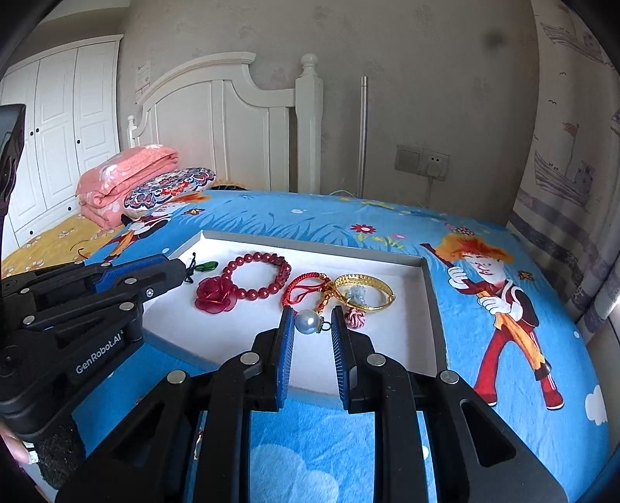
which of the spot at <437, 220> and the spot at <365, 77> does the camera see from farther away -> The spot at <365, 77>.
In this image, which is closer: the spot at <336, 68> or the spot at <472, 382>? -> The spot at <472, 382>.
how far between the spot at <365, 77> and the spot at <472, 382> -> 74.1 cm.
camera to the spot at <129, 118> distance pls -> 118.8 cm.
